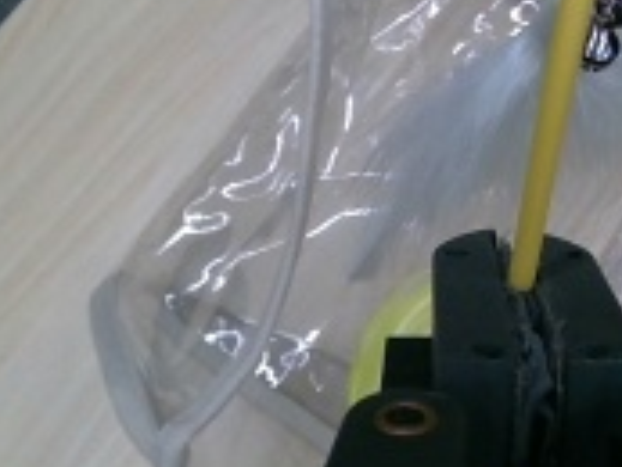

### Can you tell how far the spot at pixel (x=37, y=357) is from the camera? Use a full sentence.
The distance from the camera to the spot at pixel (x=37, y=357) is 15.7 in.

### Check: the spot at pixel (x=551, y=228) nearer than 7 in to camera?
No.

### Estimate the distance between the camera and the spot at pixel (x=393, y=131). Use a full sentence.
The image puts the spot at pixel (x=393, y=131) at a depth of 15.3 in.

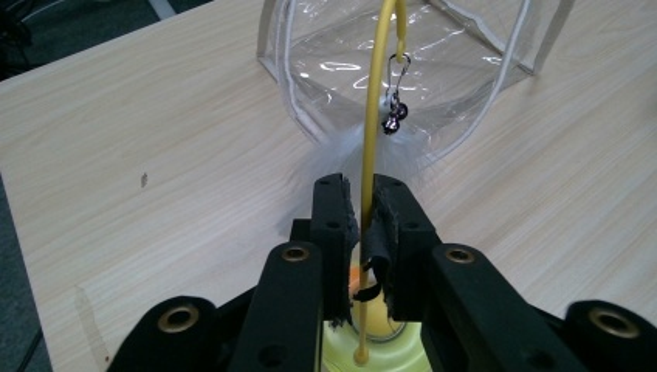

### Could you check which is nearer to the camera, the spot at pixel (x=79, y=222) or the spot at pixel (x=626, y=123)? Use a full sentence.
The nearer to the camera, of the spot at pixel (x=79, y=222) and the spot at pixel (x=626, y=123), is the spot at pixel (x=79, y=222).

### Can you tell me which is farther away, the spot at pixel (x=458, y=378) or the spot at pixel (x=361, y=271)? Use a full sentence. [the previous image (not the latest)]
Measured from the camera, the farther of the spot at pixel (x=458, y=378) and the spot at pixel (x=361, y=271) is the spot at pixel (x=361, y=271).

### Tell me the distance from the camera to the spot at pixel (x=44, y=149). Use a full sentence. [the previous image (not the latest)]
Looking through the camera, the spot at pixel (x=44, y=149) is about 16.6 in away.

